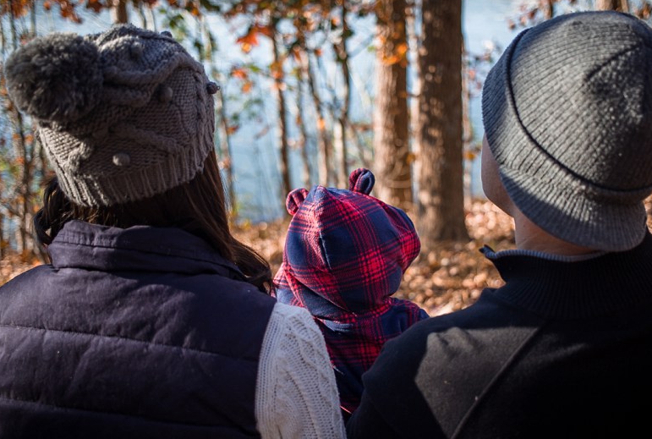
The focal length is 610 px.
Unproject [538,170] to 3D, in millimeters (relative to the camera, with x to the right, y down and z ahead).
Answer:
(430, -99, 1228)

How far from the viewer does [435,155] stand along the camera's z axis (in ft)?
20.5

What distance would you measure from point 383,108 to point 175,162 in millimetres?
6891

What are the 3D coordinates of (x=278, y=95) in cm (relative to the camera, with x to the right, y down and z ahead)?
(-85, -225, 1121)

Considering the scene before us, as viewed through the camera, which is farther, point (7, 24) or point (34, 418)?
point (7, 24)

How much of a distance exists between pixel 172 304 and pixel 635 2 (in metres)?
15.6

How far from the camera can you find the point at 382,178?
8.00 metres

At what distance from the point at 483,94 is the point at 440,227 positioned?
200 inches

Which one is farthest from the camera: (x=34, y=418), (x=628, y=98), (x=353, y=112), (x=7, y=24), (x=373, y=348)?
(x=353, y=112)

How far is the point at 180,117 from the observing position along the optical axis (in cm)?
146

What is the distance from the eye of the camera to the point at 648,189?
3.95 ft

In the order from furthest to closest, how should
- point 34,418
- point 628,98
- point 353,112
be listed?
point 353,112 > point 34,418 > point 628,98

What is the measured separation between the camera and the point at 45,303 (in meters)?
1.38

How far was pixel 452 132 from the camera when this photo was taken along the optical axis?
6.21 meters

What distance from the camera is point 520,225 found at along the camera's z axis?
4.47 ft

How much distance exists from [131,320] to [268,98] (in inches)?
654

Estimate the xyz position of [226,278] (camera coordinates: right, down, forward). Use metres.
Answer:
(-0.23, 0.14, 1.41)

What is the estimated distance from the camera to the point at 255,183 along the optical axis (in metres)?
25.4

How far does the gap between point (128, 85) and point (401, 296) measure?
171 inches

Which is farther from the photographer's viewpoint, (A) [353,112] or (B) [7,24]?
(A) [353,112]

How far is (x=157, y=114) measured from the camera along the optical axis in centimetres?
142

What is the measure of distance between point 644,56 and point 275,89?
368 inches

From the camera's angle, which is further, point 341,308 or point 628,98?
point 341,308
